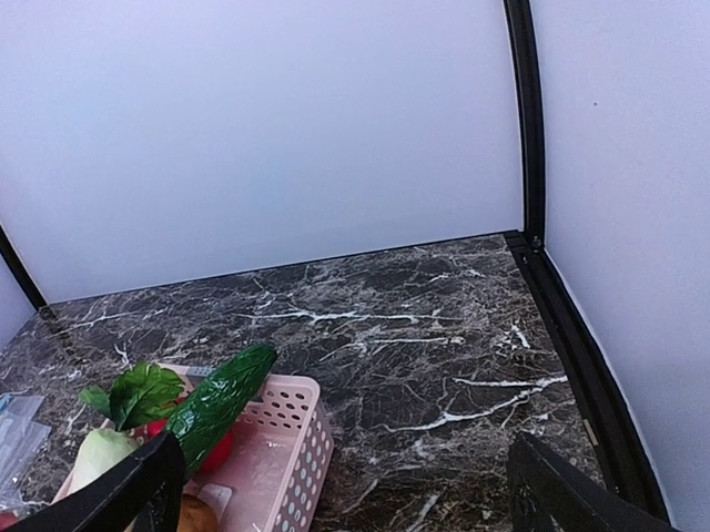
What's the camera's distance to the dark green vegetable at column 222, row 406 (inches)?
10.8 in.
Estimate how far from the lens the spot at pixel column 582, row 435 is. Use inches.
10.4 in.
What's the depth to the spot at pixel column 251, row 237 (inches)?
25.6 in.
